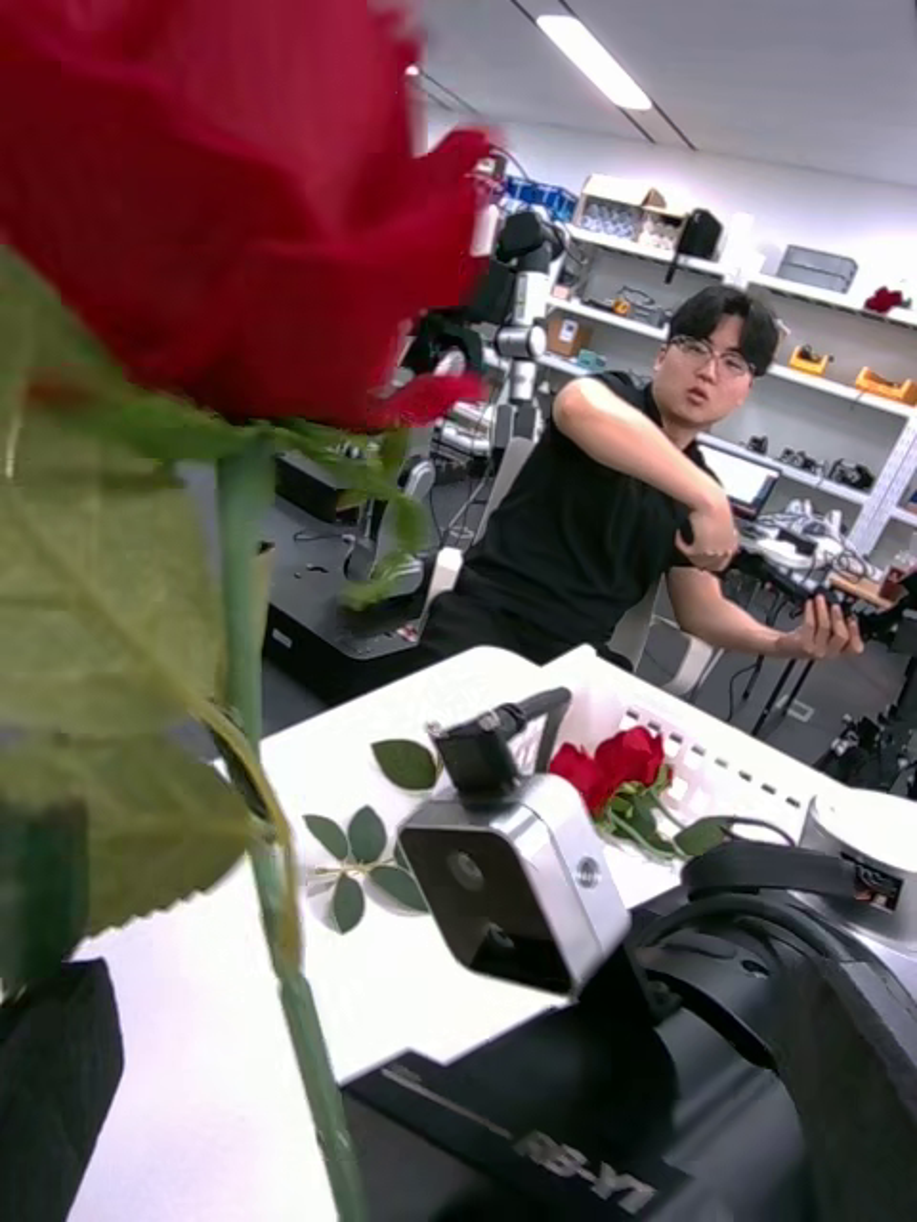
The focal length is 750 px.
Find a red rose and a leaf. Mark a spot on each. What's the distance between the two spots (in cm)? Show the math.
Red rose: pixel (639, 753), depth ≈ 71.7 cm
Leaf: pixel (400, 760), depth ≈ 70.1 cm
Difference across the image ≈ 22.7 cm
Depth difference = 71.7 − 70.1 = 1.6 cm
Straight-line distance = √(difference across the image² + depth difference²) = √(22.7² + 1.6²) = 22.8 cm
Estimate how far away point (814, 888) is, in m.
0.24
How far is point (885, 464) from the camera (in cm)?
438.7
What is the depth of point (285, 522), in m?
3.35
